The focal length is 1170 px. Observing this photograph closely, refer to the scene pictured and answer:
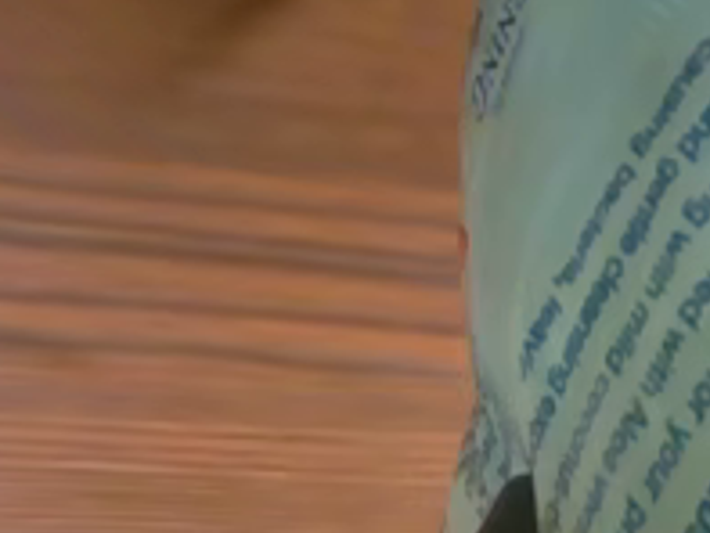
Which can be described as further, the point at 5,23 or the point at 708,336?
the point at 5,23

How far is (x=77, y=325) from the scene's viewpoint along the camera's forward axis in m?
0.229

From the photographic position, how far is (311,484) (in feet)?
0.772

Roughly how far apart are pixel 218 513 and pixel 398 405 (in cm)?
4.1

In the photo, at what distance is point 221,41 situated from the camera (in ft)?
0.681

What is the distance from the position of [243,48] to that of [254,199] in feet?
0.089

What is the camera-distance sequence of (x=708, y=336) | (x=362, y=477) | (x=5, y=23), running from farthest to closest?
(x=362, y=477) → (x=5, y=23) → (x=708, y=336)

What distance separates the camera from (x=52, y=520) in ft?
0.801

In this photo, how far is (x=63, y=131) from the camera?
217mm

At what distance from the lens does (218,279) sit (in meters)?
0.223

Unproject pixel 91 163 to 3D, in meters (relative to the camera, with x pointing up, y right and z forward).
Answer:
(0.019, -0.044, 0.218)

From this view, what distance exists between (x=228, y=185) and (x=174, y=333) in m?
0.030

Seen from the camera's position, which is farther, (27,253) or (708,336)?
(27,253)

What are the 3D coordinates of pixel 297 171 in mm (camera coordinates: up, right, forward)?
(17, -9, 214)

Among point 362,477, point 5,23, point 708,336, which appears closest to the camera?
point 708,336

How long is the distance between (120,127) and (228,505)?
0.246ft

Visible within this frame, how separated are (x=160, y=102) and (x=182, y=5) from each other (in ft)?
0.058

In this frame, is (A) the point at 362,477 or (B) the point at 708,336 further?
(A) the point at 362,477

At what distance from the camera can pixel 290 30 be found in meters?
0.205

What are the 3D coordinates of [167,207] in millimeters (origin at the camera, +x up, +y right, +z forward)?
(11, -32, 219)

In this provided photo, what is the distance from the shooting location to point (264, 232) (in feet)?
0.718

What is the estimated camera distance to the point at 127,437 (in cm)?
23.6

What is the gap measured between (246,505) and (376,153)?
0.243 feet
